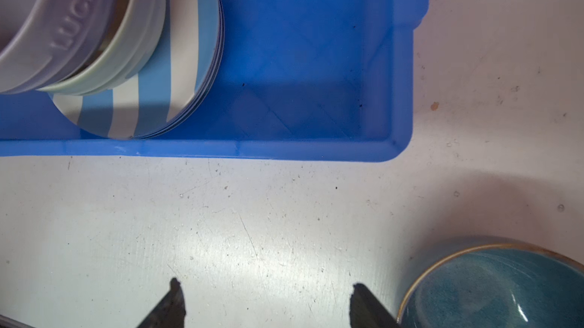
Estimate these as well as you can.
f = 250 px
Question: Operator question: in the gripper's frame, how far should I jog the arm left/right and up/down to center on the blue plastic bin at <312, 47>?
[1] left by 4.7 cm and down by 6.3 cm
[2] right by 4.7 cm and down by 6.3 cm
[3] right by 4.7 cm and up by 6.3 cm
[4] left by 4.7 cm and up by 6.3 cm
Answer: [3] right by 4.7 cm and up by 6.3 cm

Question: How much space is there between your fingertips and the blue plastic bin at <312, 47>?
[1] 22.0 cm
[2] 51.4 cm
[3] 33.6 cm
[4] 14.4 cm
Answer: [1] 22.0 cm

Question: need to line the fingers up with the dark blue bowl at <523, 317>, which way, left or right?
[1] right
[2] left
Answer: [1] right

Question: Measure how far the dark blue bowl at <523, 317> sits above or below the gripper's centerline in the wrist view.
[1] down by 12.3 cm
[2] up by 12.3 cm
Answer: [1] down by 12.3 cm

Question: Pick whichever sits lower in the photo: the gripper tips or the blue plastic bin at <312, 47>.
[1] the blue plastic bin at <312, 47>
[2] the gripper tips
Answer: [2] the gripper tips

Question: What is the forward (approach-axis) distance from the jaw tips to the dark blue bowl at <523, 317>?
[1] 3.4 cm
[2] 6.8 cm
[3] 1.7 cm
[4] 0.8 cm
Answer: [2] 6.8 cm

